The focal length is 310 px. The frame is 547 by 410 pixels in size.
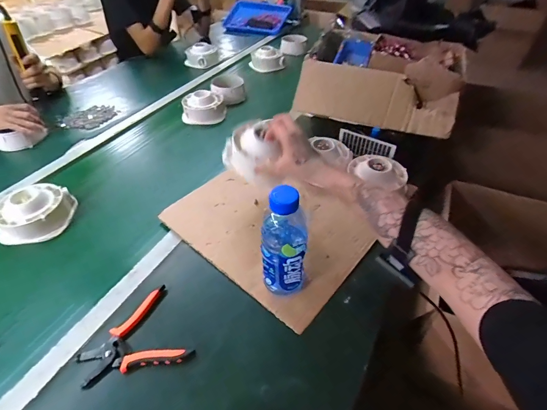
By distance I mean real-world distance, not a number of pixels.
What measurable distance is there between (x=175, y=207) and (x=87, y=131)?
1.625ft

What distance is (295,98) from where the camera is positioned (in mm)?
912

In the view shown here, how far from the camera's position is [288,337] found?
1.567ft

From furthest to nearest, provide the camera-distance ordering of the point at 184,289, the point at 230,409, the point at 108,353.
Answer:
the point at 184,289, the point at 108,353, the point at 230,409

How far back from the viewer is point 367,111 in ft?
2.73

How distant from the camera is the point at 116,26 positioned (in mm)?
1397

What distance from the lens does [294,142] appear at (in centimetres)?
52.3

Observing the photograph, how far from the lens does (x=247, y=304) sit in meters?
0.51

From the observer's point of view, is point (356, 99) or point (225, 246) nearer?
point (225, 246)

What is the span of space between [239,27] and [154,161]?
3.673 ft

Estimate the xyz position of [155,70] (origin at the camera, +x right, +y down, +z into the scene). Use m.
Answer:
(-0.535, -0.610, 1.380)

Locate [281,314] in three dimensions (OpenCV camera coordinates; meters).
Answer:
(0.014, 0.181, 0.503)

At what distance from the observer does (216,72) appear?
121.4 centimetres

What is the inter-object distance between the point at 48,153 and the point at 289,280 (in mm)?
809

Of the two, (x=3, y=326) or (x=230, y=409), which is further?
(x=3, y=326)

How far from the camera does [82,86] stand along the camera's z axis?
1146 mm

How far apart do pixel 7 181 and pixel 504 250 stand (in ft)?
4.93

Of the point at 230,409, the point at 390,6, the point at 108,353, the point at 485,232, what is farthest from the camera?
the point at 390,6

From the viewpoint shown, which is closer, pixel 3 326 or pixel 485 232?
pixel 3 326

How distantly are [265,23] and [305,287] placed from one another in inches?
59.91

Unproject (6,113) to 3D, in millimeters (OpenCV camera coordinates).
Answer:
(-720, -247, 822)

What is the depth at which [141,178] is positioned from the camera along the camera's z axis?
0.82 meters

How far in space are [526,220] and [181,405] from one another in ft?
3.09
